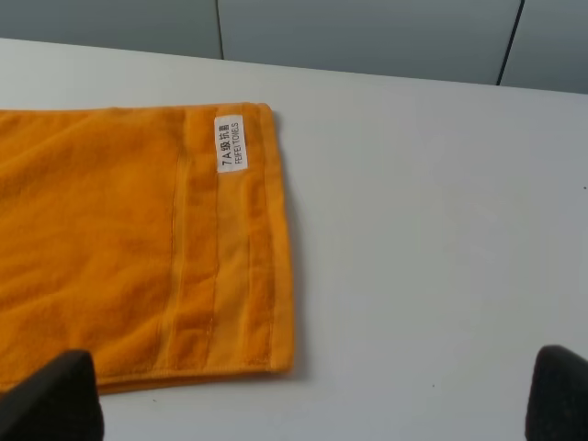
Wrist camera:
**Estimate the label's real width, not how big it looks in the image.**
2.6 cm.

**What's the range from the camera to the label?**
52.2 cm.

